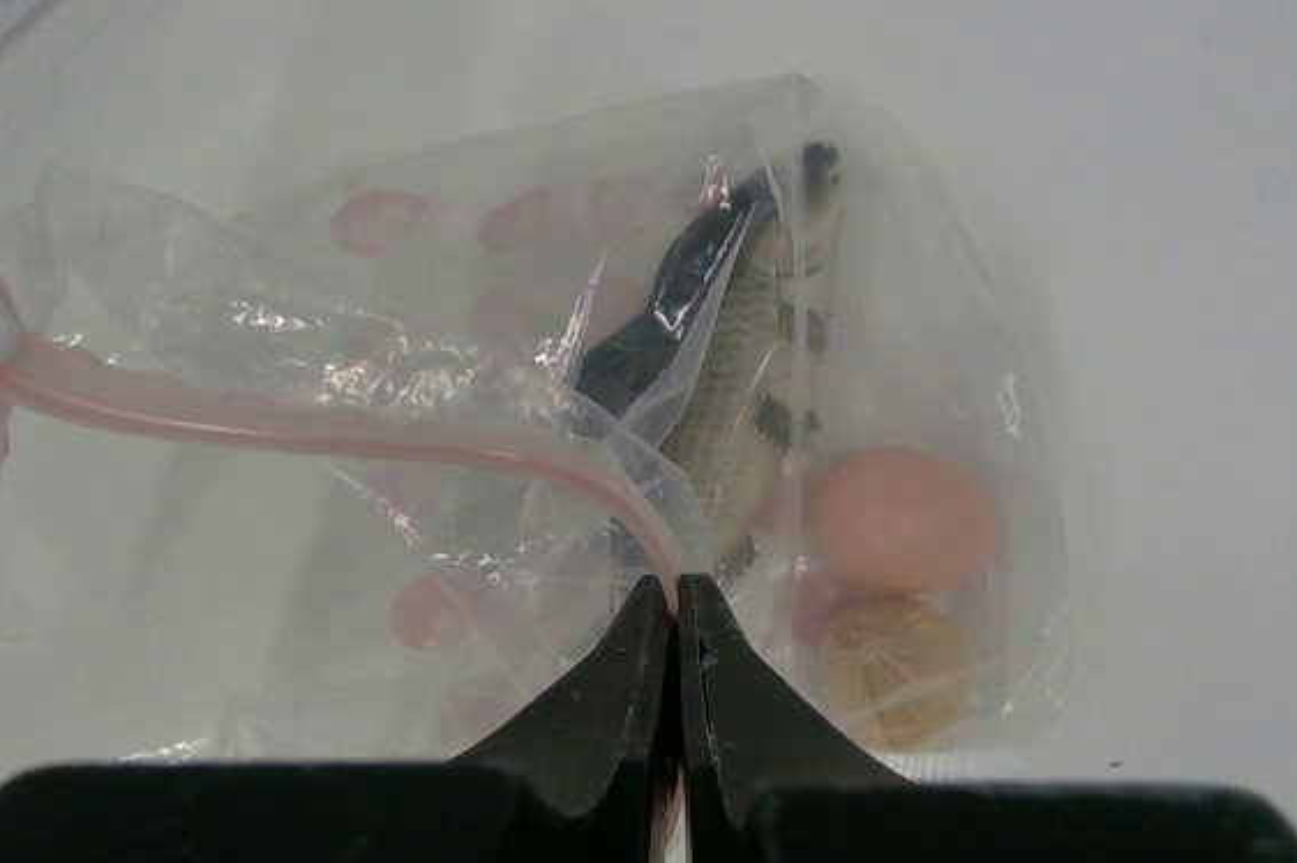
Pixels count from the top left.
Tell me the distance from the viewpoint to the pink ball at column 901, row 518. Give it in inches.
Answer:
about 12.0 inches
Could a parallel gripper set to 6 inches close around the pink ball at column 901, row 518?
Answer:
yes
